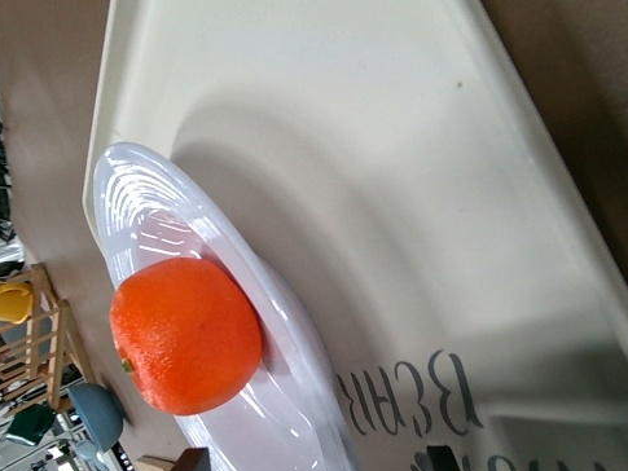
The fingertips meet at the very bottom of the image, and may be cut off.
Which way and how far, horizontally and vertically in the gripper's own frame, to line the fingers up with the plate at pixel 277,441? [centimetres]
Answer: left by 2.8 cm / down by 3.8 cm
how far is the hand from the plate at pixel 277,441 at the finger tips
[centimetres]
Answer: 11.1 cm
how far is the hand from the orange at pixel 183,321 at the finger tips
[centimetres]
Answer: 8.4 cm
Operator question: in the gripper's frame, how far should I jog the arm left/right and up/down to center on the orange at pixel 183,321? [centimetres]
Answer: left by 5.8 cm / up by 3.8 cm
